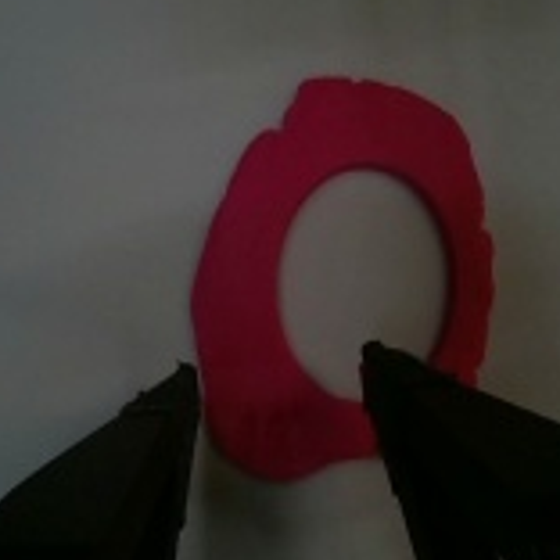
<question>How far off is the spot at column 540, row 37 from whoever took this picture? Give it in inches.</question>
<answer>~7.6 inches</answer>
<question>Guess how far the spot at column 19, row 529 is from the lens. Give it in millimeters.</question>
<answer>~76 millimeters</answer>
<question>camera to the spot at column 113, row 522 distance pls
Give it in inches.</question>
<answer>~3.1 inches</answer>
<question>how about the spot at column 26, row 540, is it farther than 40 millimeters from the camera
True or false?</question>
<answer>true</answer>
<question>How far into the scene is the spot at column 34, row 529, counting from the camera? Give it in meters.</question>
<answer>~0.076 meters</answer>
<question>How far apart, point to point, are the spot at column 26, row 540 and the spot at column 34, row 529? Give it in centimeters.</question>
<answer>~0.2 centimeters</answer>
